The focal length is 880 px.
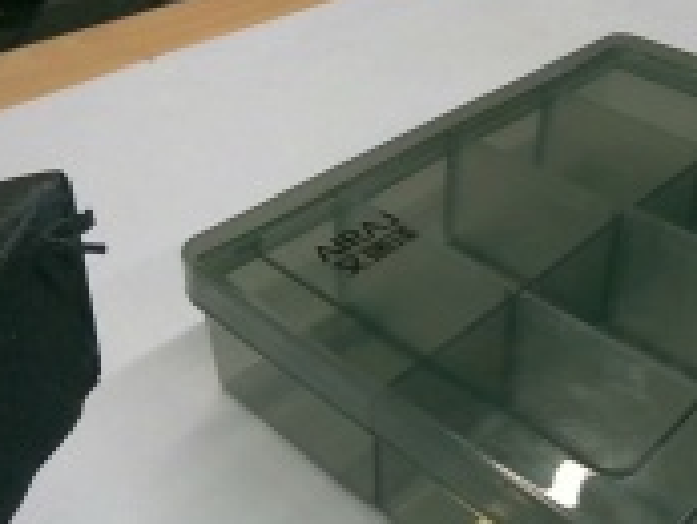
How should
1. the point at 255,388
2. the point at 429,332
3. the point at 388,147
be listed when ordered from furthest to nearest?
the point at 388,147
the point at 255,388
the point at 429,332

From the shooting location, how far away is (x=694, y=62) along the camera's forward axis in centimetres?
30.2

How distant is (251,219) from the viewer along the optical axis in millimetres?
231

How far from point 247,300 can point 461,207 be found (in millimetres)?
97

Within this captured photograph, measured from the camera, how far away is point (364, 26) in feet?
1.496

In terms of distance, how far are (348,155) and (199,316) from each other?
0.108 metres

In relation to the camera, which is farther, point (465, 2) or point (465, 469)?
point (465, 2)

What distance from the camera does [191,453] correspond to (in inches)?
8.99

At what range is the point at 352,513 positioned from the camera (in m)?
0.211

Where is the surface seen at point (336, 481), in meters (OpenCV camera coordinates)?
(-0.002, 0.054, 0.218)

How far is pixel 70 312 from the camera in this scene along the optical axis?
8.3cm

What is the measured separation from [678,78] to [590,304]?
0.377 feet

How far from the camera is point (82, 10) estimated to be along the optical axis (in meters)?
2.064

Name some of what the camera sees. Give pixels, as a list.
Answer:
- box [590,304]

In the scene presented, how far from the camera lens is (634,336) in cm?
24.4

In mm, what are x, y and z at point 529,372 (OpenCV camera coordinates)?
(42, 25, 199)

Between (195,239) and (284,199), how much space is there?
0.028m

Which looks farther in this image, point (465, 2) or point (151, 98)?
point (465, 2)
